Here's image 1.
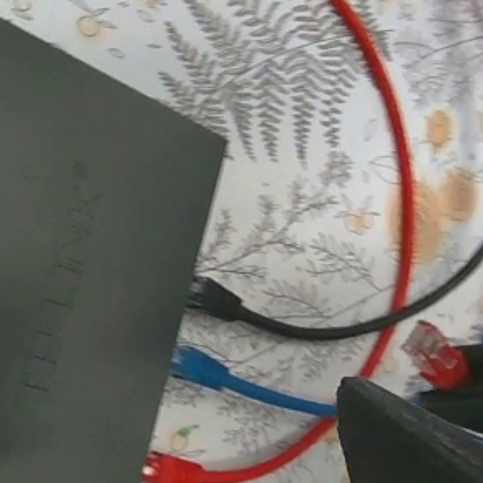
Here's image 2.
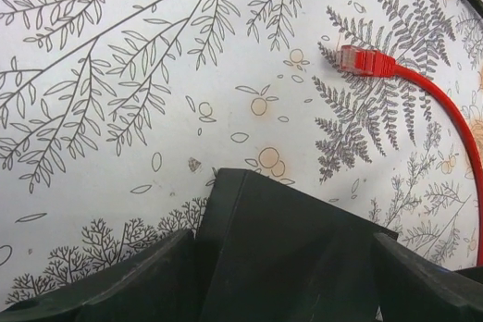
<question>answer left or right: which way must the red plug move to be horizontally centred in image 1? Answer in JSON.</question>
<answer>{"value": "left"}</answer>
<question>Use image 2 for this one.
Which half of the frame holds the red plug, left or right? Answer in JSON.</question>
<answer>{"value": "right"}</answer>
